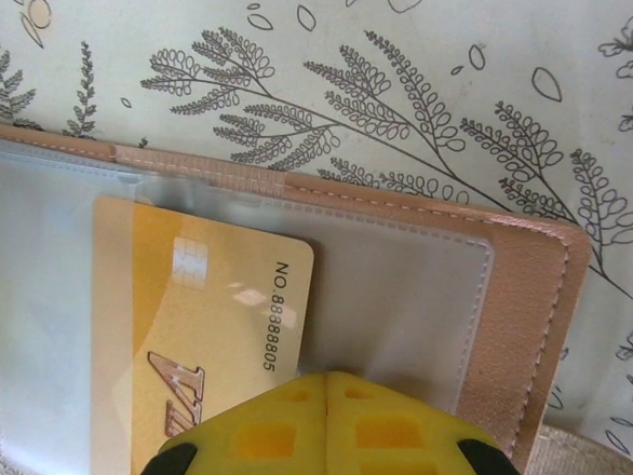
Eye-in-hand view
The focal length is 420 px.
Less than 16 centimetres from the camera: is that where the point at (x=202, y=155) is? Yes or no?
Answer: yes
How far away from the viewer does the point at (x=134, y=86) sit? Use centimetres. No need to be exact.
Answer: 10 centimetres
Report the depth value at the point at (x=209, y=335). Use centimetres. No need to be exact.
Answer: 10 centimetres
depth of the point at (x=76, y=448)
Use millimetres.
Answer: 127 millimetres
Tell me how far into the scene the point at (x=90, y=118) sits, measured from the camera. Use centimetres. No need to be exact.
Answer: 11 centimetres
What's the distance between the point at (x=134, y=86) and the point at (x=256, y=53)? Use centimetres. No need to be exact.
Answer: 3 centimetres
